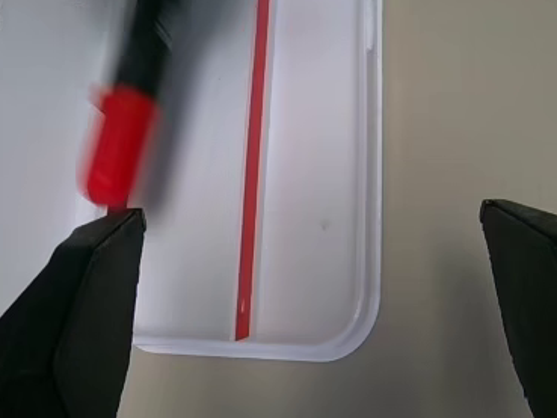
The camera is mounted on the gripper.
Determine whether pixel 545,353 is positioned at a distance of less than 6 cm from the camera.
no
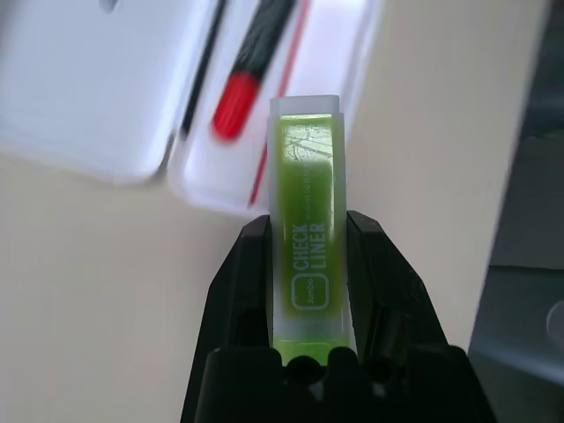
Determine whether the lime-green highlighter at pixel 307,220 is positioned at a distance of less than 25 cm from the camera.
yes
